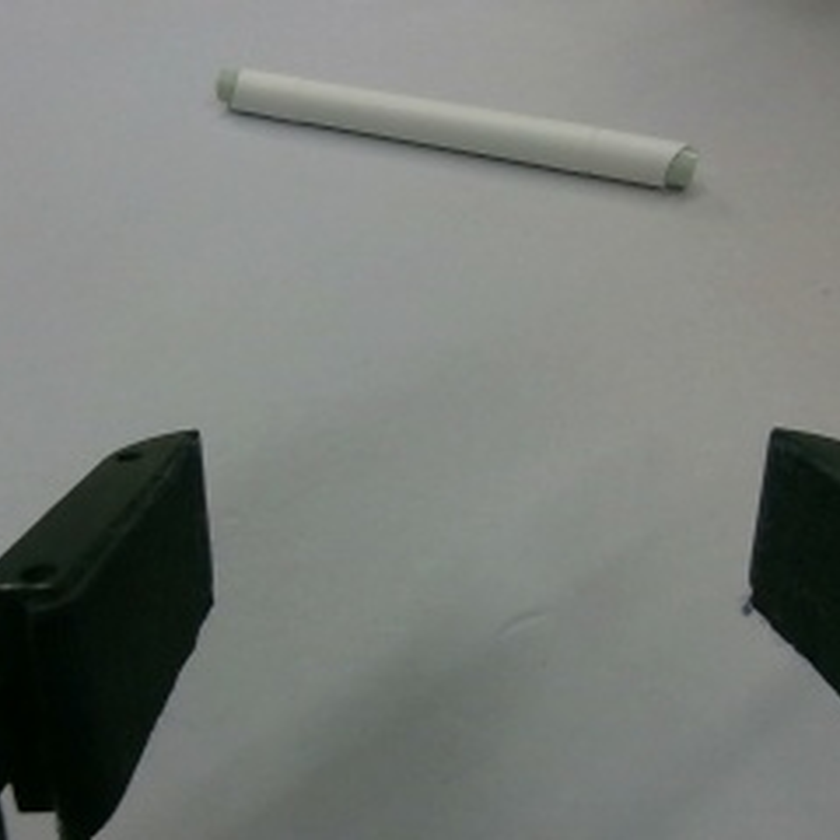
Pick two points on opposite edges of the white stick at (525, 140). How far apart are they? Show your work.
Real size ≈ 14.7 cm
Edge pixels: (219, 86), (695, 170)
Size in the image = √((695 - 219)² + (170 - 86)²) = 483 px
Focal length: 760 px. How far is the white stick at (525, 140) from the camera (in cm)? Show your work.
Depth = focal length × real size / size in the image = 760 × 14.7 / 483 = 23.1 cm
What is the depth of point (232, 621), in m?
0.15
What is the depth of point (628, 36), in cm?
26.7
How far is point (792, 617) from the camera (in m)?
0.09
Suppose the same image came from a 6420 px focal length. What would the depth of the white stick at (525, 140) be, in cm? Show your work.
Depth = focal length × real size / size in the image = 6420 × 14.7 / 483 = 195.4 cm
